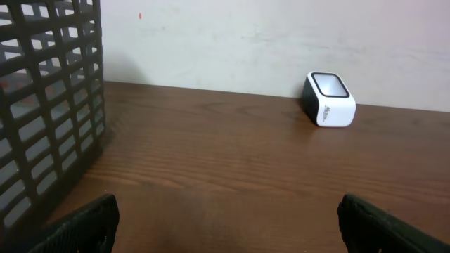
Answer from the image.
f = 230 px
Looking at the image, how far left or right of the fingertips is the basket at <52, 99>? Report lengths in cm.

16.8 centimetres to the left

Would the gripper still be short of the basket at <52, 99> after advancing 20 centimetres in the direction it points? (Y/N)

N

